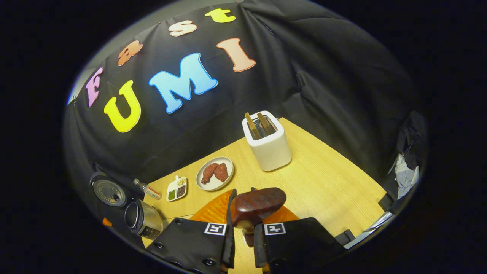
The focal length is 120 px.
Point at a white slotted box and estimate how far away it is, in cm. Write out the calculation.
Pixel: (267, 146)
Edges: (249, 145), (285, 133)
Size in the image = √((285 − 249)² + (145 − 133)²) = 38 px
Physical size ≈ 11.5 cm
Distance from the camera = focal length × physical size / size in the image = 120 × 11.5 / 38 = 36.3 cm
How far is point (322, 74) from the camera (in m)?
0.554
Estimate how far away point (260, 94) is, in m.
0.772
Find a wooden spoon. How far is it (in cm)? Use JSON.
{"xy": [258, 203], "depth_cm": 6.6}
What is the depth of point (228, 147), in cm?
69.1
